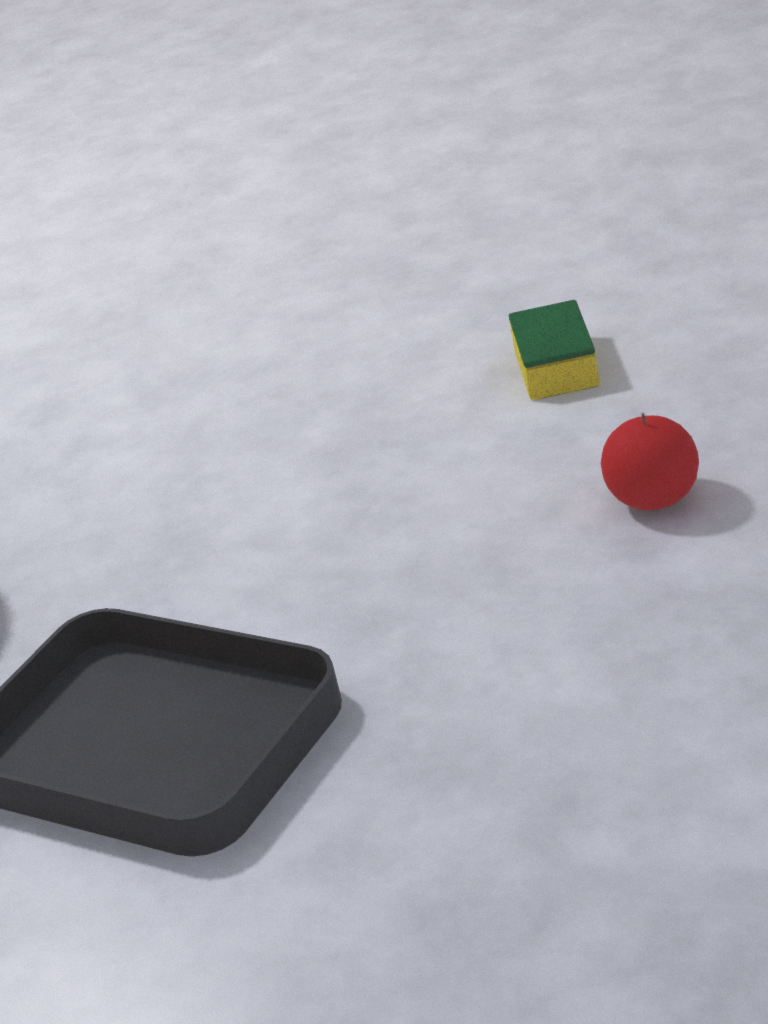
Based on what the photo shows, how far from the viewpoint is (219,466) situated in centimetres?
179.5

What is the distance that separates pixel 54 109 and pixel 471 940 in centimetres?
161.5

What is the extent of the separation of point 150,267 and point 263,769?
89.1 cm

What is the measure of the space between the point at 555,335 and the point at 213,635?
0.450m

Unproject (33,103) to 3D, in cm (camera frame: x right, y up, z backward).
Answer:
(-44.7, 52.1, -263.8)

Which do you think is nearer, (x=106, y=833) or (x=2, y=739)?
(x=106, y=833)

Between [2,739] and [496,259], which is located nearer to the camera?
[2,739]

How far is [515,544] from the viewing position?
161.1 cm

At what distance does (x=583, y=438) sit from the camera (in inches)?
67.75

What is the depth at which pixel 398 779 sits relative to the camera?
4.606ft

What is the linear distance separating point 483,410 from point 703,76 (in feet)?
2.308

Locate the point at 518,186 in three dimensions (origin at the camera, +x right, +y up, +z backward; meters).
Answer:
(0.140, 0.339, -2.155)

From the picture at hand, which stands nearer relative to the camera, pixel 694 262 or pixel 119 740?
pixel 119 740

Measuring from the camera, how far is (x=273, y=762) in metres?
1.408

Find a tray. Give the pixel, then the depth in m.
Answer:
(159,728), 1.496 m

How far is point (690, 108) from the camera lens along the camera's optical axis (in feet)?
7.342

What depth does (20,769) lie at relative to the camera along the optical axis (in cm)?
148.7

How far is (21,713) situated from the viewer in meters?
1.543
